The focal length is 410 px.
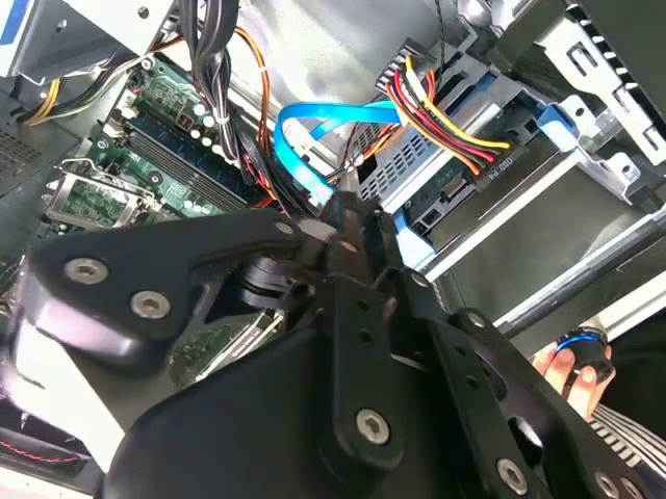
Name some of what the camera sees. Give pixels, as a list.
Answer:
- flat blue wire [317,112]

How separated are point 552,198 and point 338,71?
167mm

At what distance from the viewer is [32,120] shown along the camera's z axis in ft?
0.92

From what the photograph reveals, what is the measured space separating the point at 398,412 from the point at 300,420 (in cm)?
1.6

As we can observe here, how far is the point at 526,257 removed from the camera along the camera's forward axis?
0.24 metres

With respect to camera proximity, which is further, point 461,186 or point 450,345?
point 461,186

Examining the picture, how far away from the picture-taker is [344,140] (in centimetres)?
31.9

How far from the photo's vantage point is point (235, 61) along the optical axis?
0.29 meters

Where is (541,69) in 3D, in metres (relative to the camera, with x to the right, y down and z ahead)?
(0.083, -0.071, 0.161)

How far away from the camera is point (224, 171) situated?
11.97 inches

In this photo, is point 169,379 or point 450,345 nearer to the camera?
point 169,379

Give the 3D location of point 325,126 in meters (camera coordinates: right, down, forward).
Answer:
(-0.004, -0.077, 0.261)

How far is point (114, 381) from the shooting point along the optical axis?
64 millimetres

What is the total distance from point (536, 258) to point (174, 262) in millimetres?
213

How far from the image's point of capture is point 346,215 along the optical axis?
0.14 metres

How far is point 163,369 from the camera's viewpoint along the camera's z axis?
7.0cm
